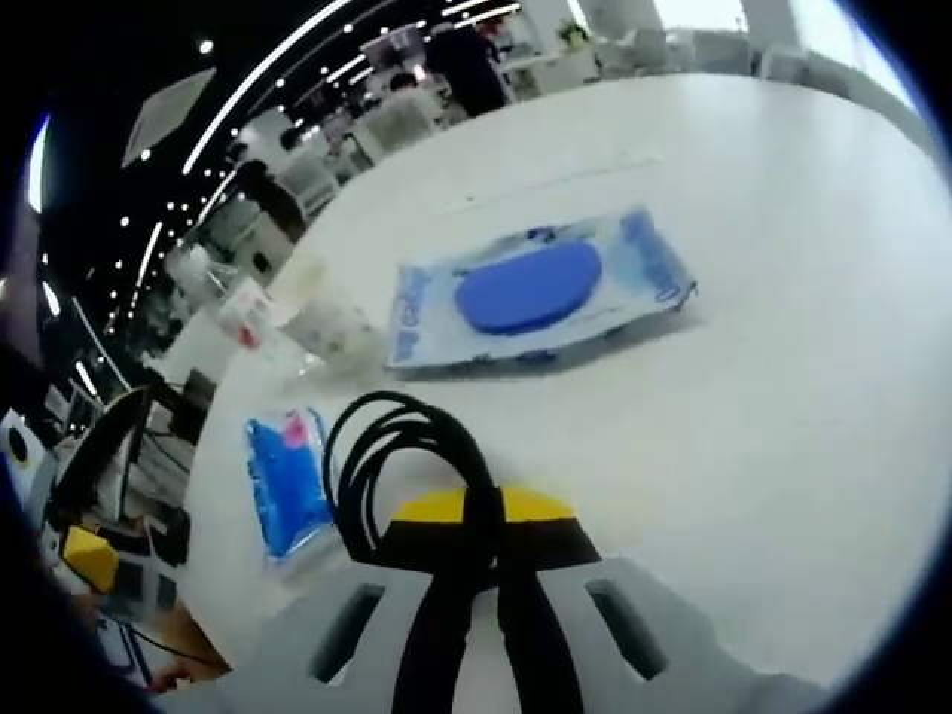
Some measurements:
What's the biggest dimension of the blue disc?
a. 1.9 inches
b. 0.9 inches
c. 0.4 inches
d. 4.0 inches
d. 4.0 inches
